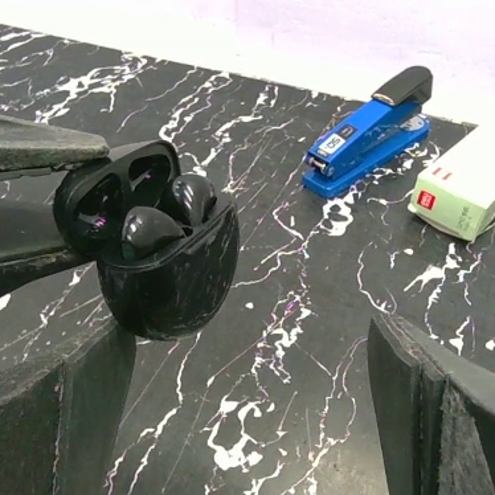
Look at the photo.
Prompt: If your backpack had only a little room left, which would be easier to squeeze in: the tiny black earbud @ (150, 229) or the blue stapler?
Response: The tiny black earbud.

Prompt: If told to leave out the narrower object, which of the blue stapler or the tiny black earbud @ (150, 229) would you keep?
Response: The blue stapler.

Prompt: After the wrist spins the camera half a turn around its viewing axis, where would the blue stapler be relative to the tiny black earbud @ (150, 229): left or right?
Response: Left.

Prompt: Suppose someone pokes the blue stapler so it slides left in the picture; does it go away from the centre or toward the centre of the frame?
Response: Toward the centre.

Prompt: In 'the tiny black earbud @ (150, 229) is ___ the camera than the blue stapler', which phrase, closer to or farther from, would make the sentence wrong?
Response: Farther from.

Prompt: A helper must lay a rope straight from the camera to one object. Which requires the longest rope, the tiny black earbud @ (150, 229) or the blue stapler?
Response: The blue stapler.

